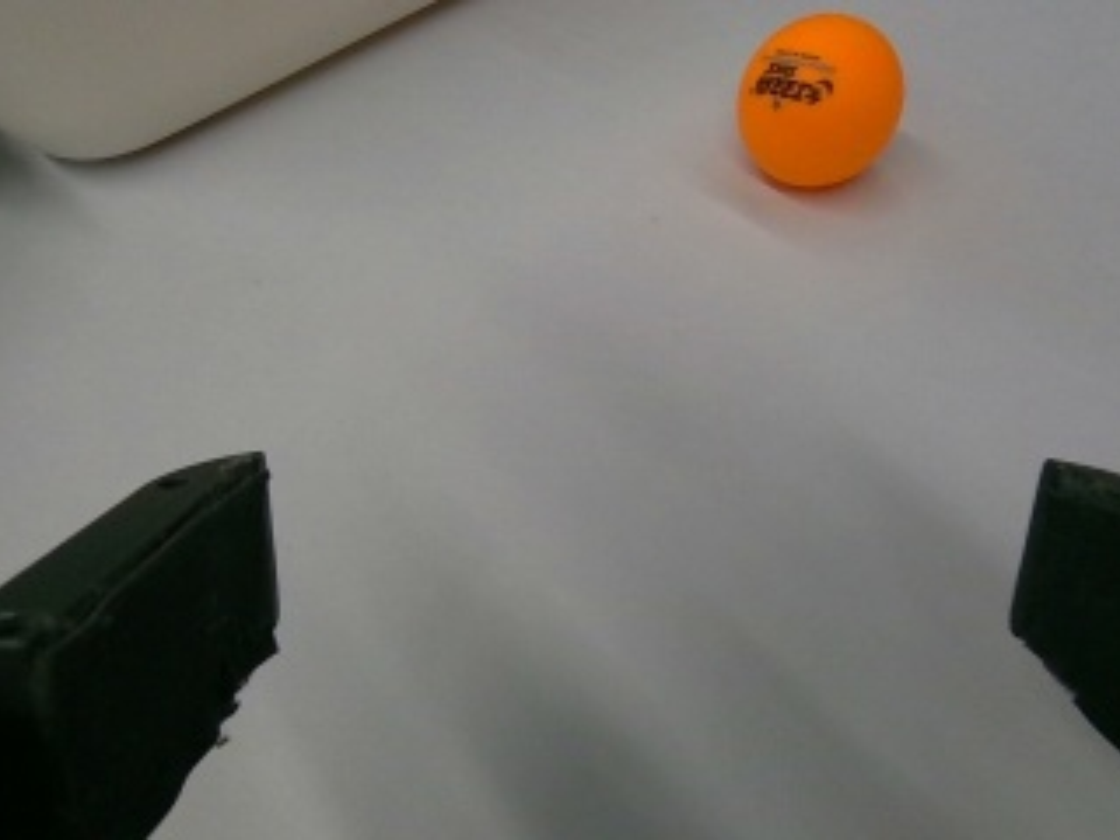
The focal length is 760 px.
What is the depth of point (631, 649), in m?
0.137
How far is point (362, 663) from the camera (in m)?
0.140
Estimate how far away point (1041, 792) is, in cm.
11.8
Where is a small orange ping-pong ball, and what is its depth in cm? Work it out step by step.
Pixel: (820, 78)
Edge pixels: (740, 101), (901, 101)
Size in the image = 901 - 740 = 161 px
True size ~ 3.7 cm
Distance from the camera = focal length * true size / size in the image = 760 * 3.7 / 161 = 17.5 cm
